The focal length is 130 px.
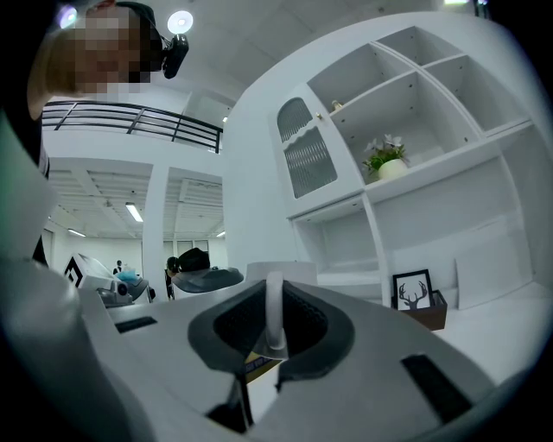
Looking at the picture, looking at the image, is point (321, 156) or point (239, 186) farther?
point (239, 186)

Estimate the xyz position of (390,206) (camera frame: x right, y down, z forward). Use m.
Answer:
(0.470, -0.050, 0.447)

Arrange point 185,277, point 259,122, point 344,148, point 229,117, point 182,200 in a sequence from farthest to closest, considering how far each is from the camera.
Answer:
1. point 182,200
2. point 229,117
3. point 259,122
4. point 185,277
5. point 344,148

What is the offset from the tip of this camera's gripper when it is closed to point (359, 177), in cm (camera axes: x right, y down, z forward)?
(24.2, -17.2, 22.3)

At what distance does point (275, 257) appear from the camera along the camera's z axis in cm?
93.6

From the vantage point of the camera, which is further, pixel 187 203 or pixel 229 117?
pixel 187 203

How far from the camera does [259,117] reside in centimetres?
123.2

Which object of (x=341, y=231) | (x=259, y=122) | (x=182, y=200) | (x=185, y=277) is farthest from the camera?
(x=182, y=200)

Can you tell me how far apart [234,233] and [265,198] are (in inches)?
25.55

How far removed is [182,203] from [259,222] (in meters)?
2.484

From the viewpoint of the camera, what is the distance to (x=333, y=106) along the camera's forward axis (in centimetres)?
48.4

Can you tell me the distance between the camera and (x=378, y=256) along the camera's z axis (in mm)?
296

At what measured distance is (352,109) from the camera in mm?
359

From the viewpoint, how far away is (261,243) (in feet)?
3.500

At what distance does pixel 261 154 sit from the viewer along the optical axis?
1154 mm

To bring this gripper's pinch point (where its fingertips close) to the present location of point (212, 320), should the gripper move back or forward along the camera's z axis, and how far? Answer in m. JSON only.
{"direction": "back", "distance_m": 0.063}

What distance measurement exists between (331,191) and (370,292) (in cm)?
49.2

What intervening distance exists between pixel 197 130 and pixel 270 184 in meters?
2.379

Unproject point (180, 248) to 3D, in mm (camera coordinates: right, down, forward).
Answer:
(-4188, 1265, 4747)

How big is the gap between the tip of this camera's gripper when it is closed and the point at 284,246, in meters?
0.780

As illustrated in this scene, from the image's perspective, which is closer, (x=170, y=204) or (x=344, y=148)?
(x=344, y=148)

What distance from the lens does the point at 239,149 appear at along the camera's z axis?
4.984ft

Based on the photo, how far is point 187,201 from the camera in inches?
100.19

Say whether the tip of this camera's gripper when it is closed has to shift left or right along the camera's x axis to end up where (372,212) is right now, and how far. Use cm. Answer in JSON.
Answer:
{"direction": "right", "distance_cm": 27.2}

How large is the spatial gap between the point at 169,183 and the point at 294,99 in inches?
92.71

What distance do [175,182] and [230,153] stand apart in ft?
3.651

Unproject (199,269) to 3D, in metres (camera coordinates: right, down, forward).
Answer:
(-0.631, 0.410, 0.912)
